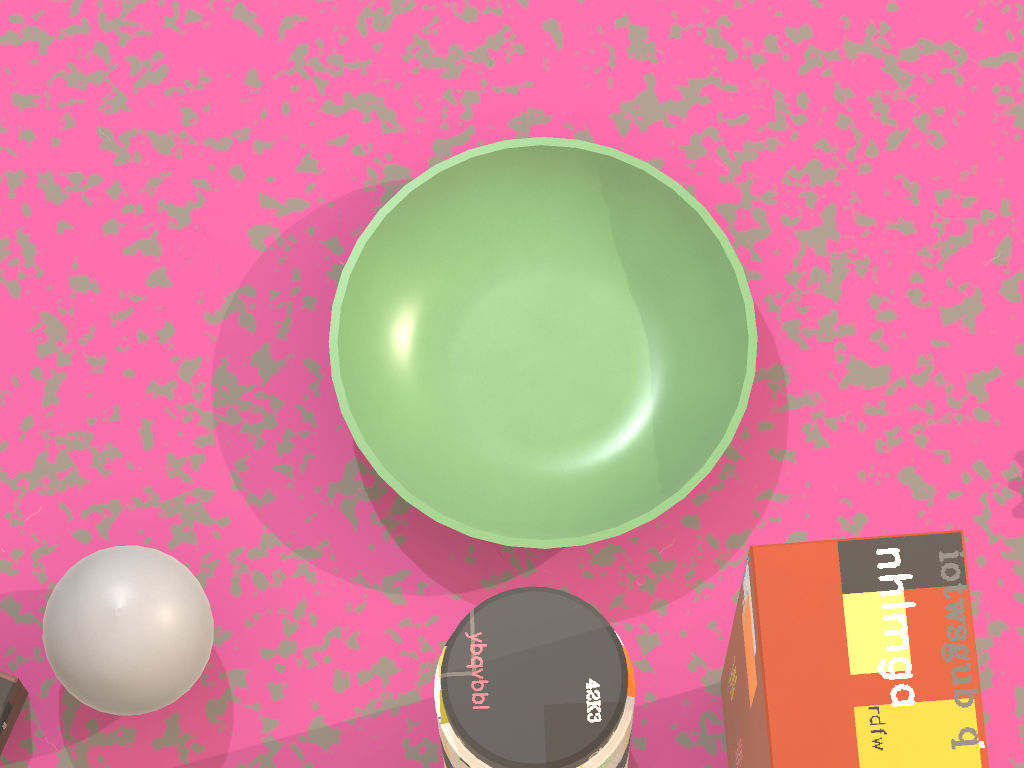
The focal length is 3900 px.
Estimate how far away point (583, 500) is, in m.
1.329
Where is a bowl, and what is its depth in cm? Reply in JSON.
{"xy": [543, 342], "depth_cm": 135.1}
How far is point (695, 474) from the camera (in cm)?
131.2
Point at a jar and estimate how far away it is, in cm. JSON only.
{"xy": [534, 685], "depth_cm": 117.3}
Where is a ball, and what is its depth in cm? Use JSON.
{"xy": [128, 630], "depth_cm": 127.2}
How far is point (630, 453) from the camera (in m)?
1.338
